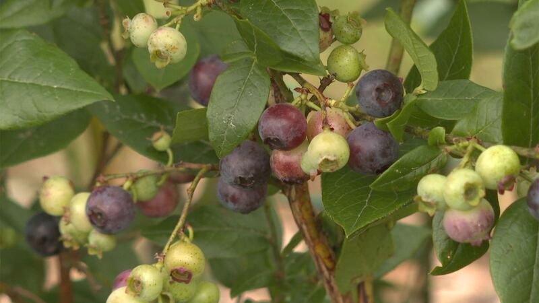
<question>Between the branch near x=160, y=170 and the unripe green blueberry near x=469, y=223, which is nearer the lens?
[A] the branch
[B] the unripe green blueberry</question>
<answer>B</answer>
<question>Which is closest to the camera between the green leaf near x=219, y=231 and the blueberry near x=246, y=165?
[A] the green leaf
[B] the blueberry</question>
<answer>B</answer>
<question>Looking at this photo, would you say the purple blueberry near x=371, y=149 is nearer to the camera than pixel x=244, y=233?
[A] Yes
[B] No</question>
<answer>A</answer>
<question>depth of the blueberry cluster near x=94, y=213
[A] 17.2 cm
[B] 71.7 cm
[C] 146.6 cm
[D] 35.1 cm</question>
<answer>D</answer>
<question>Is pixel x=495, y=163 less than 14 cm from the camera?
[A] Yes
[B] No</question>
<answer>B</answer>
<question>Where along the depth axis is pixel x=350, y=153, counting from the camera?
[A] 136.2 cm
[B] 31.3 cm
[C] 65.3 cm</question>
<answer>B</answer>
